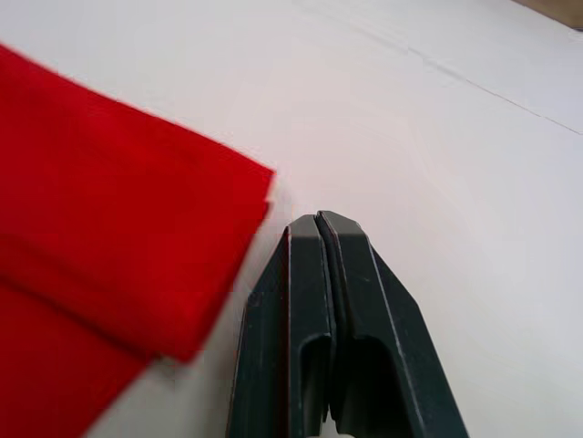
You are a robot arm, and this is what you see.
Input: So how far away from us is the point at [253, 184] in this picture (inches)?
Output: 4.3 in
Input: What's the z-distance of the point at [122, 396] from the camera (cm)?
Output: 7.3 cm
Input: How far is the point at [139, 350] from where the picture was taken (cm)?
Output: 7.5 cm
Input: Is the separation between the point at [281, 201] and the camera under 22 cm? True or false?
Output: true
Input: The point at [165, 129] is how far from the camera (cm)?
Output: 11.6 cm
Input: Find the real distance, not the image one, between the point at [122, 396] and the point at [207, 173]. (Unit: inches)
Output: 2.4 in
